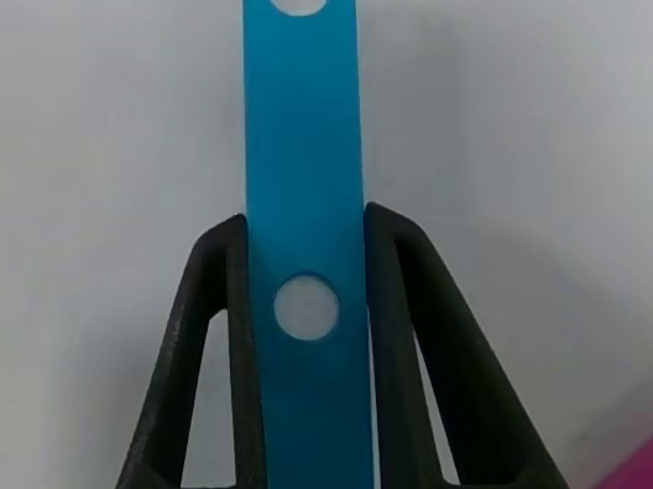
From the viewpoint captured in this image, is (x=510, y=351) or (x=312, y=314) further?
(x=510, y=351)

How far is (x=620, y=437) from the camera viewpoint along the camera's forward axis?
0.485ft

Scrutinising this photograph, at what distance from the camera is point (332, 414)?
4.87 inches

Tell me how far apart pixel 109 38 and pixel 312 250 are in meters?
0.06

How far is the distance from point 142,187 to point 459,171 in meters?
0.06

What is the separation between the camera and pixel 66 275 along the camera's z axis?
0.15 metres

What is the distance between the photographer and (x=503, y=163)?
0.16m

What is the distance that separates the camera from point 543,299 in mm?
152

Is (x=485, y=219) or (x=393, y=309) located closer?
(x=393, y=309)

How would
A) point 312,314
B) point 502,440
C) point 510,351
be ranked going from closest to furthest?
point 502,440 → point 312,314 → point 510,351

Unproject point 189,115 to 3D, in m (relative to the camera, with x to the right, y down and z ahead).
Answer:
(-0.027, -0.025, 0.153)

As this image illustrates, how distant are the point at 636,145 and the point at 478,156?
3.0cm

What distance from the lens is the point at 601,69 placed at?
162 mm

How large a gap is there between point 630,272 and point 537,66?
0.141 ft

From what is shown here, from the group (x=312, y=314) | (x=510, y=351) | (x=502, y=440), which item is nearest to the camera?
(x=502, y=440)

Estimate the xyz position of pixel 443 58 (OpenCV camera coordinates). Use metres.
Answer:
(0.022, -0.036, 0.160)

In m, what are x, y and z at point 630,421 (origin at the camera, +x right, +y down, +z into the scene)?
(0.054, 0.032, 0.149)

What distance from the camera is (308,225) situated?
130 mm

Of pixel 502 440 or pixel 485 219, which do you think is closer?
pixel 502 440

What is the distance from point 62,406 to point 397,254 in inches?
2.64

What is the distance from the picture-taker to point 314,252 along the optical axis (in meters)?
0.13

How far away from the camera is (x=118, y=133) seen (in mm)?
152
